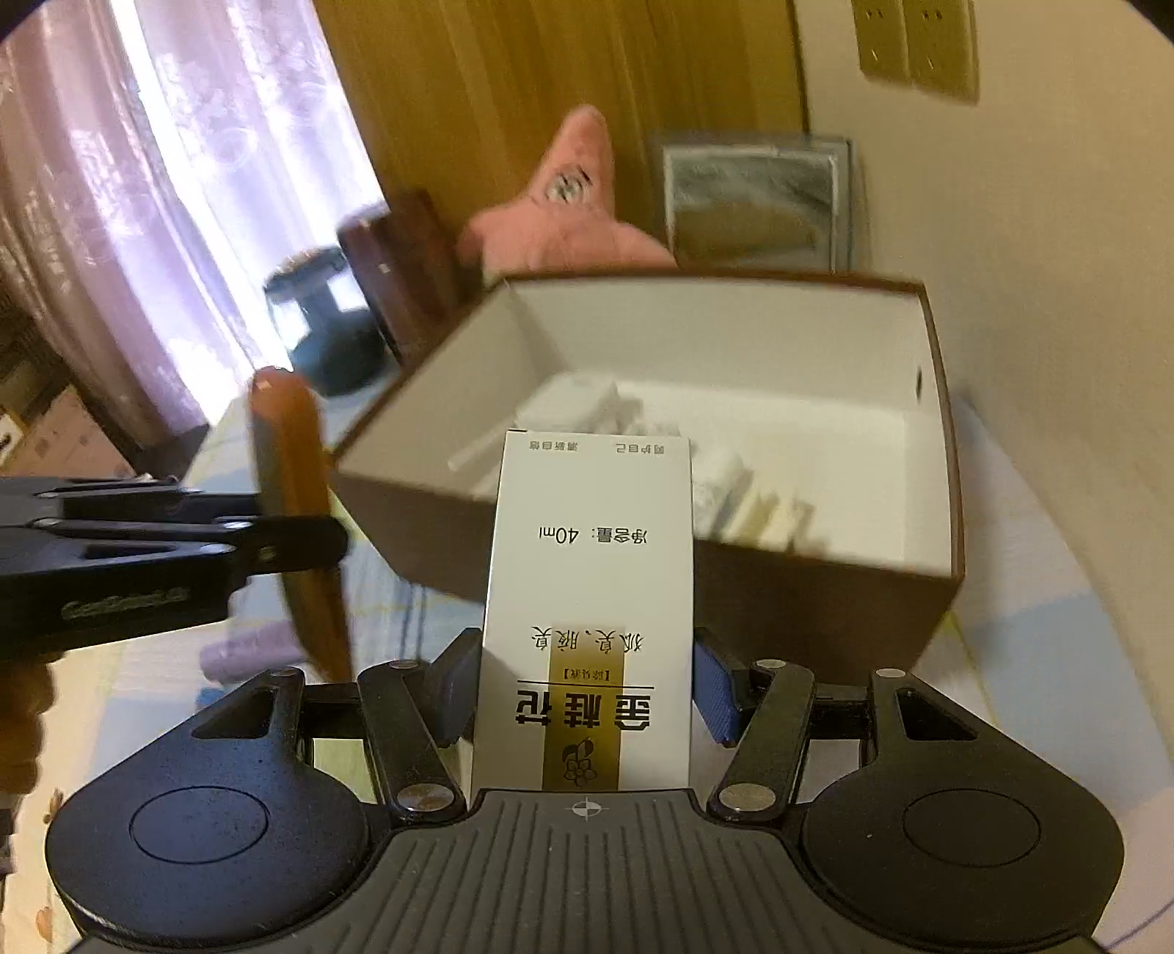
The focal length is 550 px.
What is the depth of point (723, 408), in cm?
43.3
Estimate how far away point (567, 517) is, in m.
0.141
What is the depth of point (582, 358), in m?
0.479
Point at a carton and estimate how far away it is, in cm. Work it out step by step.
Position in the image: (588, 624)
Edges: (486, 610), (693, 619)
Size in pixels = √((693 − 486)² + (619 − 610)²) = 207 px
True size ≈ 5.1 cm
Distance = focal length × true size ÷ size in pixels = 550 × 5.1 ÷ 207 = 13.6 cm
